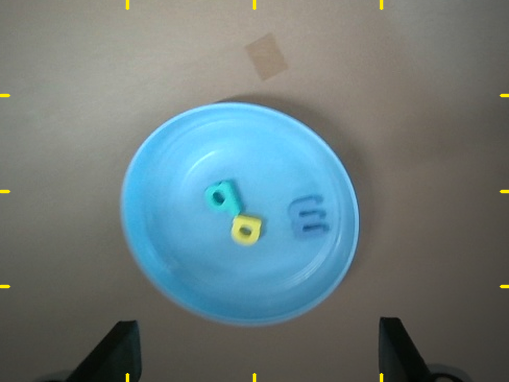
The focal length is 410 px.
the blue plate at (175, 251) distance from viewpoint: 376 mm
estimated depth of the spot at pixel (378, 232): 344 mm
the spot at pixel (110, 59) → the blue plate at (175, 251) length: 174 mm
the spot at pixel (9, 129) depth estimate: 370 mm
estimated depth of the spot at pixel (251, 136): 324 mm
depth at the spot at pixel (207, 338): 416 mm
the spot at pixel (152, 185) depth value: 351 mm
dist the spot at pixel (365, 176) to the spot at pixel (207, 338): 229 mm
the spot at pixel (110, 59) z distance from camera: 331 mm
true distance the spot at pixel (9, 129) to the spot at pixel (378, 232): 337 mm
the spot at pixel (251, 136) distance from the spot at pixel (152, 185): 96 mm
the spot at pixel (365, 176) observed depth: 328 mm
